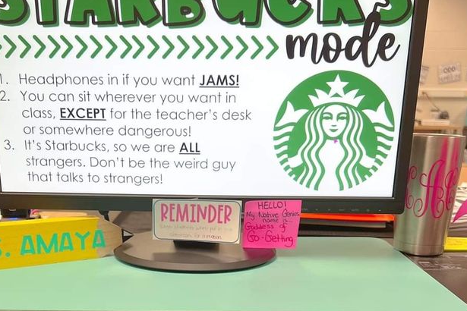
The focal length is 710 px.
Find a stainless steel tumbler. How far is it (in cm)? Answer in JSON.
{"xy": [429, 193], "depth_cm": 93.3}
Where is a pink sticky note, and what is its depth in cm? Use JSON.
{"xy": [271, 224], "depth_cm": 92.3}
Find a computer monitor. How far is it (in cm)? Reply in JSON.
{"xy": [199, 64], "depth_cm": 87.5}
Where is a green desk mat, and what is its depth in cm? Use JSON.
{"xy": [222, 293], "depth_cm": 81.2}
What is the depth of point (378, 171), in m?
0.904
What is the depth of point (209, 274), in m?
0.878
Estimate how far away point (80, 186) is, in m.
0.921
